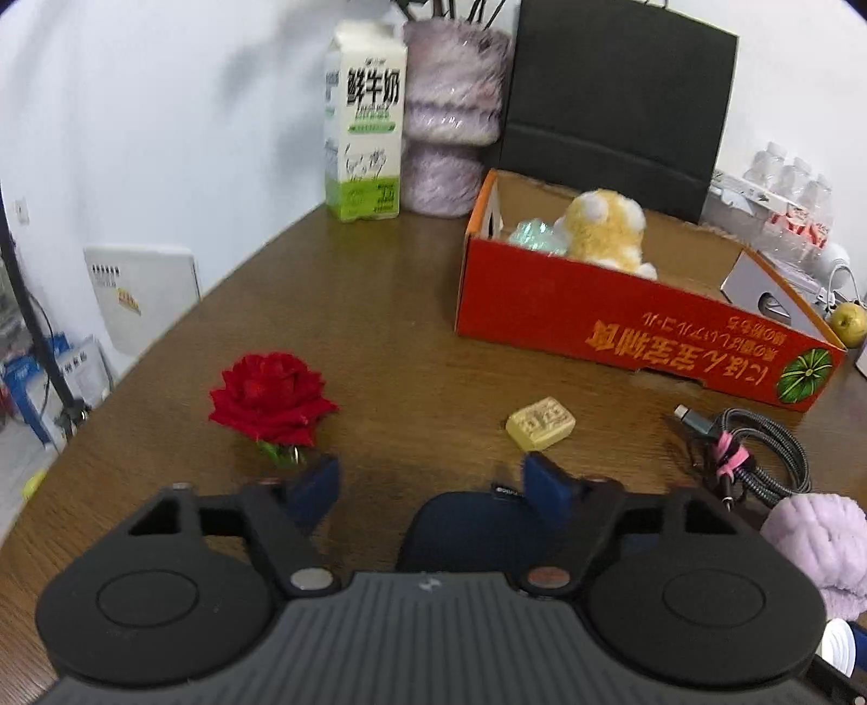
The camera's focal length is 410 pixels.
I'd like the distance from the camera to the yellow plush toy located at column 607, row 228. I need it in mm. 251 mm.
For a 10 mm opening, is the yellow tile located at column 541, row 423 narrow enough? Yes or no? No.
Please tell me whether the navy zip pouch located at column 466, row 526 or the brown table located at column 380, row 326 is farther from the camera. The brown table.
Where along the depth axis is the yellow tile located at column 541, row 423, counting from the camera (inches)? 7.7 in.
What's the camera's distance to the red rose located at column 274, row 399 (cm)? 16.8 cm.
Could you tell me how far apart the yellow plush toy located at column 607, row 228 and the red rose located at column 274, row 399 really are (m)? 0.235 m.
